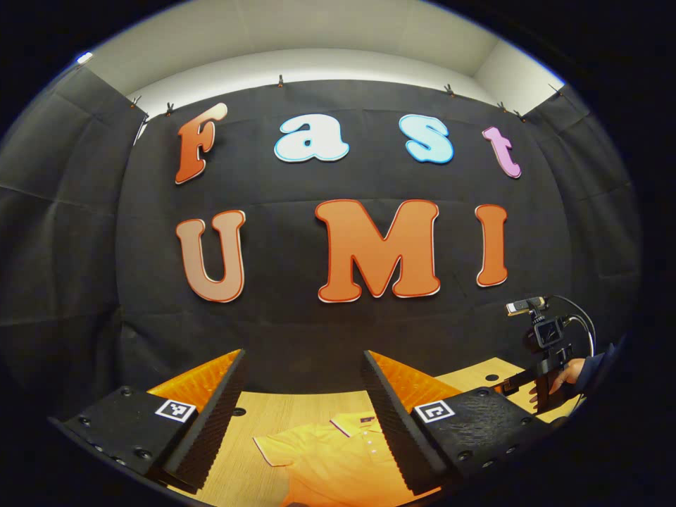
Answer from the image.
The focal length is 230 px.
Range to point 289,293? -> 46.8 centimeters
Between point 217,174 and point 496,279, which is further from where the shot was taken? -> point 496,279
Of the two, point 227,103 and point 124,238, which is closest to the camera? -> point 124,238
